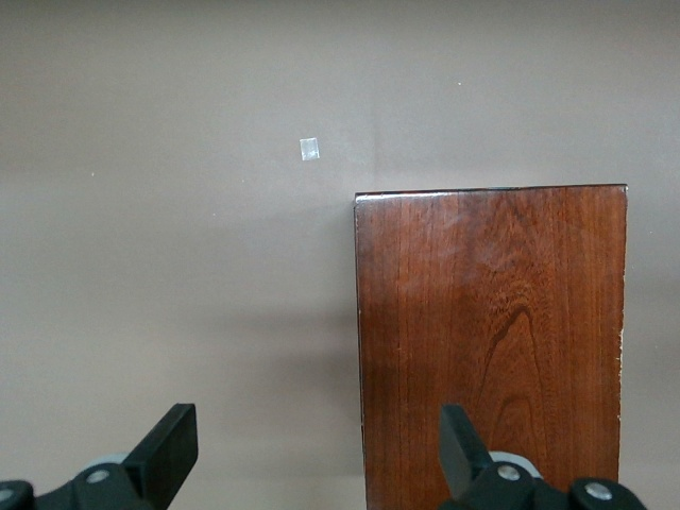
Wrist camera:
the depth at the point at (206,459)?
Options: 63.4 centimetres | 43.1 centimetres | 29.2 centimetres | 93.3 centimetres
63.4 centimetres
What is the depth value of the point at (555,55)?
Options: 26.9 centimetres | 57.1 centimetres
57.1 centimetres
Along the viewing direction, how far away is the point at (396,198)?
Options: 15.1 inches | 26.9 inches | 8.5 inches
15.1 inches
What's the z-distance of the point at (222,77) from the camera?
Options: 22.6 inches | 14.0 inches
22.6 inches
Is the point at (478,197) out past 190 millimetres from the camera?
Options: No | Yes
Yes
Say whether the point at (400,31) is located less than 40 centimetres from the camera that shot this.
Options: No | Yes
No
